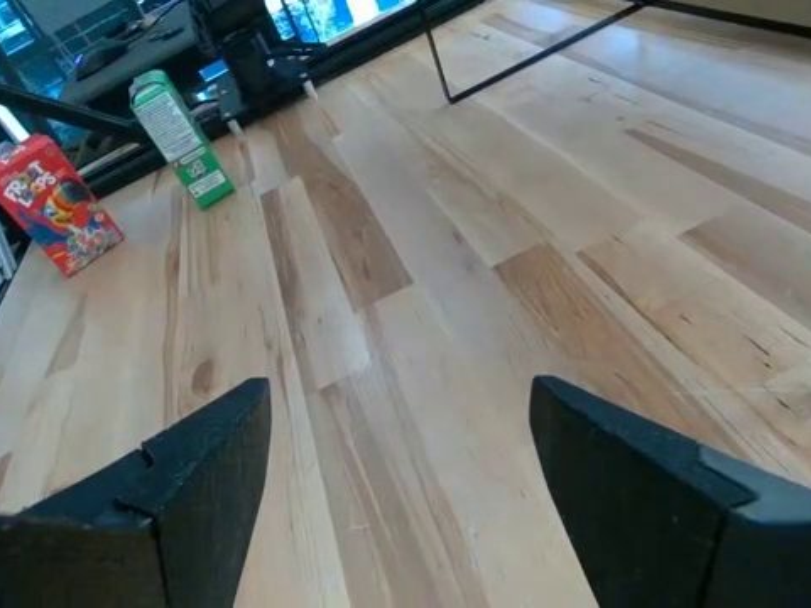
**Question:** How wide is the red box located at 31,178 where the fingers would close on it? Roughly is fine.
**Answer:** Edge to edge, the red box located at 31,178 spans 7 centimetres.

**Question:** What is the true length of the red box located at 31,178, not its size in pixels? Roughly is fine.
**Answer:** From one end to the other, the red box located at 31,178 is roughly 13 centimetres.

